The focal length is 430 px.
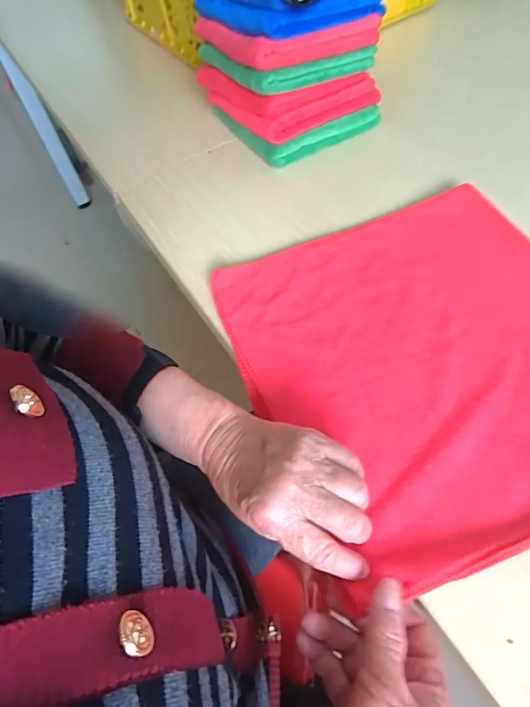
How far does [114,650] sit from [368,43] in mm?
634

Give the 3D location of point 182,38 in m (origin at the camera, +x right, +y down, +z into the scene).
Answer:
(-0.137, -0.525, 0.718)

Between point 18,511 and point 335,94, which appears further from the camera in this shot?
point 335,94

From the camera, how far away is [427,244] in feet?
1.450

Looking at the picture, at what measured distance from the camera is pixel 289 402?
0.358m

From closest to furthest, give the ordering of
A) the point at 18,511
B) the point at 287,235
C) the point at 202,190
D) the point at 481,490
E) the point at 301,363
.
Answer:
the point at 18,511, the point at 481,490, the point at 301,363, the point at 287,235, the point at 202,190

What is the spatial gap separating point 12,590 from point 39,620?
0.014 m

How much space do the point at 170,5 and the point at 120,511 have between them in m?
0.793

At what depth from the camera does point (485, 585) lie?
0.918 ft

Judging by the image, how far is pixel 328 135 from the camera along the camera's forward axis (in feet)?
1.813

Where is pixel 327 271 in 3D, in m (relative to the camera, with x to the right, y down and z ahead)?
(0.063, -0.082, 0.432)

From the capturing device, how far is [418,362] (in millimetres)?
370

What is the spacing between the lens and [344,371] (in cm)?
36.7

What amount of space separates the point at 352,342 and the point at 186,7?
0.610 m

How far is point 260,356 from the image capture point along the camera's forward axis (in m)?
0.381

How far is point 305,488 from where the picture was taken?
0.262 meters

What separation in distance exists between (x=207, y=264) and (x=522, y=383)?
0.311m

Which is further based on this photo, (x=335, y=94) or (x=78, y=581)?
(x=335, y=94)

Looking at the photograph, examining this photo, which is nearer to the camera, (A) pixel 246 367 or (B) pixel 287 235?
(A) pixel 246 367

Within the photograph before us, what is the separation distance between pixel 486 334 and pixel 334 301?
0.454 ft

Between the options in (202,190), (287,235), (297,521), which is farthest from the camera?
(202,190)

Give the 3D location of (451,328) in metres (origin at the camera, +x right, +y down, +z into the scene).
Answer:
(0.168, -0.022, 0.389)

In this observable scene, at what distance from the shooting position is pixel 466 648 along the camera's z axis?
264mm
